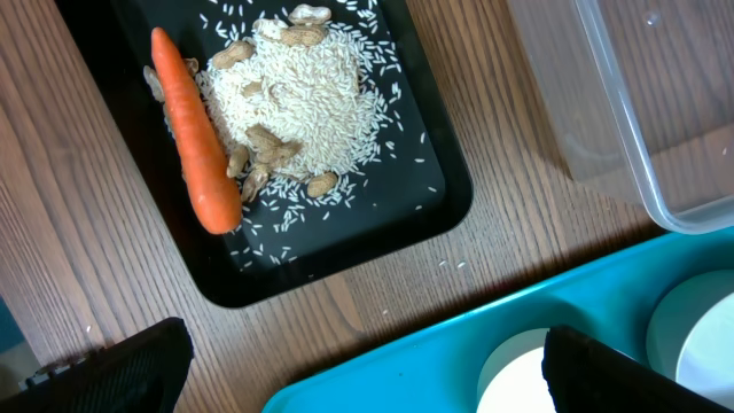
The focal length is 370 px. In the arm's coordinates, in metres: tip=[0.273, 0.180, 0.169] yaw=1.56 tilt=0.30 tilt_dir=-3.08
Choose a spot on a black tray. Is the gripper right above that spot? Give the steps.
Black tray: at (373, 228)
Spot straight below the gripper: (372, 218)
Gap right in the picture ≈ 0.000 m
Gap up in the picture ≈ -0.008 m
Picture right, in the arm's axes = (cos(yaw), sin(yaw)) = (cos(1.56), sin(1.56)) = (0.011, 1.000)
Picture up, in the arm's axes = (-sin(yaw), cos(yaw)) = (-1.000, 0.011)
Move = gap right × picture right + gap up × picture up = 0.000 × (0.011, 1.000) + (-0.008) × (-1.000, 0.011) = (0.008, 0.000) m
New position = tip + move = (0.273, 0.180) + (0.008, 0.000) = (0.281, 0.180) m
Distance to move = √(0.008² + 0.000²) = 0.008 m
Lined up (within 0.02 m)? 0.008 < 0.02, so yes
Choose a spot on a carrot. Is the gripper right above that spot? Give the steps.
Carrot: at (212, 188)
Spot straight below the gripper: (372, 218)
Gap right in the picture ≈ -0.103 m
Gap up in the picture ≈ 0.023 m
Picture right, in the arm's axes = (cos(yaw), sin(yaw)) = (cos(1.56), sin(1.56)) = (0.011, 1.000)
Picture up, in the arm's axes = (-sin(yaw), cos(yaw)) = (-1.000, 0.011)
Move = gap right × picture right + gap up × picture up = -0.103 × (0.011, 1.000) + 0.023 × (-1.000, 0.011) = (-0.024, -0.103) m
New position = tip + move = (0.273, 0.180) + (-0.024, -0.103) = (0.249, 0.077) m
Distance to move = √((-0.024)² + (-0.103)²) = 0.106 m
Lined up (within 0.02 m)? 0.106 ≥ 0.02, so no
